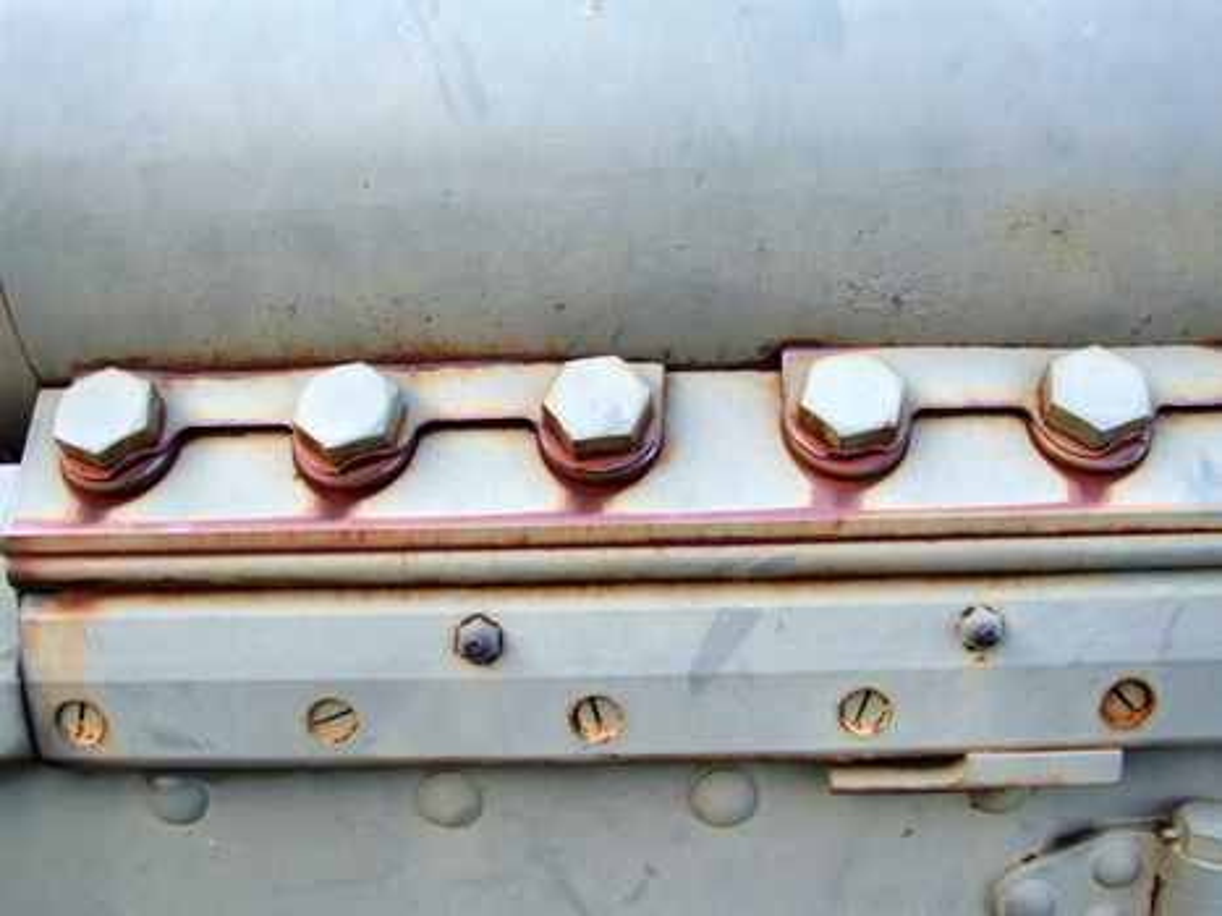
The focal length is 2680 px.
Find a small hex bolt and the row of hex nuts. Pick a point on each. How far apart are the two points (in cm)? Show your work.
Small hex bolt: pixel (1095, 399), depth ≈ 78.1 cm
Row of hex nuts: pixel (605, 409), depth ≈ 78.1 cm
Gap across the image ≈ 14.3 cm
Depth gap = 78.1 − 78.1 = 0.0 cm
Total distance = √(gap across the image² + depth gap²) = √(14.3² + 0.0²) = 14.3 cm
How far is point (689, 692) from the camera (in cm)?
78.5
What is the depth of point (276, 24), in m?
0.806
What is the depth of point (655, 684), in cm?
78.4
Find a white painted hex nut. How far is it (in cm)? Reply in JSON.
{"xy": [349, 412], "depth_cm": 78.4}
